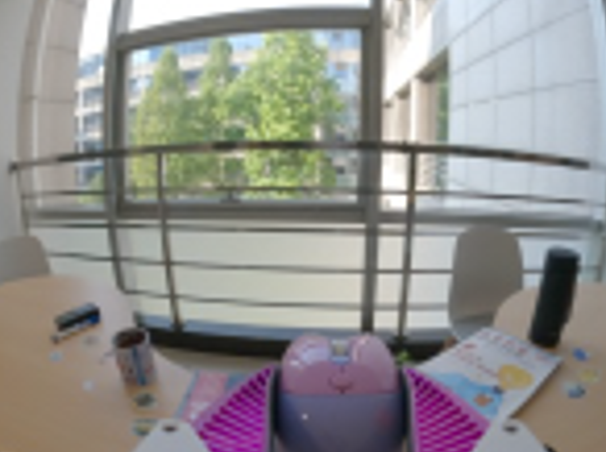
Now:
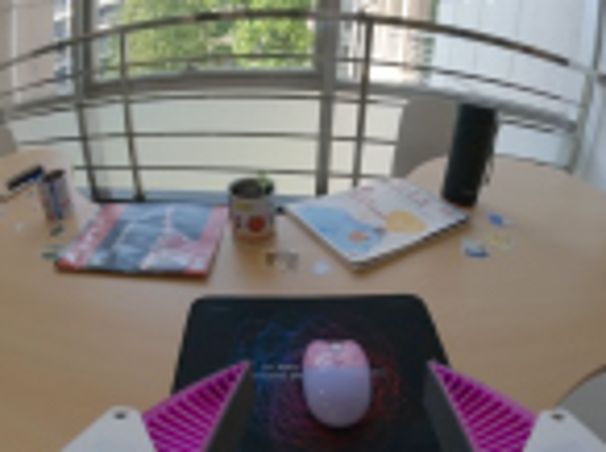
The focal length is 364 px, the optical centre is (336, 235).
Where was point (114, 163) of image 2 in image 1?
[149, 290]
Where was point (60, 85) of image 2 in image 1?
[89, 198]
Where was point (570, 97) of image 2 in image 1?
[595, 199]
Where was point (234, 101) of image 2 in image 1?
[278, 235]
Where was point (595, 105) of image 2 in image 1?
out of view
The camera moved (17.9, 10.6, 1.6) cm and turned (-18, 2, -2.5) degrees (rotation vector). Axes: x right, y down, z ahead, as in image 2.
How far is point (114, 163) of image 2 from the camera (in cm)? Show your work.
Same point in image 1: (149, 290)
Lens distortion: too large to triangulate
Depth ≈ 193.3 cm
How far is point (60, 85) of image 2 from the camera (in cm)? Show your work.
Same point in image 1: (89, 198)
Lens distortion: too large to triangulate
Depth ≈ 165.9 cm
